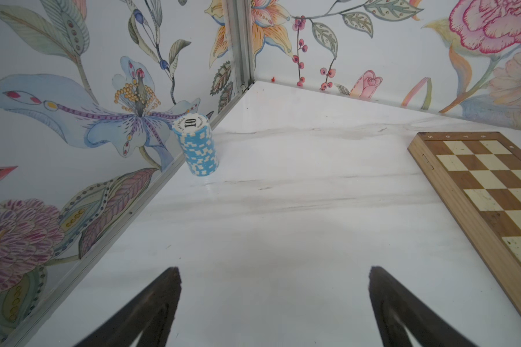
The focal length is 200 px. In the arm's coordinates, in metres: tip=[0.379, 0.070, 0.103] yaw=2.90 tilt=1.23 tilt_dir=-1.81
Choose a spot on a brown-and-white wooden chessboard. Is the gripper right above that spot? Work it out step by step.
Brown-and-white wooden chessboard: at (495, 188)
Spot straight below the gripper: (273, 318)
Offset right in the image ≈ 0.244 m
Offset up in the image ≈ 0.103 m
Image right, in the arm's axes = (cos(yaw), sin(yaw)) = (cos(2.90), sin(2.90)) = (-0.971, 0.239)
Image up, in the arm's axes = (-sin(yaw), cos(yaw)) = (-0.239, -0.971)
Move = offset right × image right + offset up × image up = 0.244 × (-0.971, 0.239) + 0.103 × (-0.239, -0.971) = (-0.262, -0.042) m
Target = tip + move = (0.379, 0.070) + (-0.262, -0.042) = (0.117, 0.028) m
Distance to move = √((-0.262)² + (-0.042)²) = 0.265 m
Lined up (within 0.02 m)? 0.265 ≥ 0.02, so no
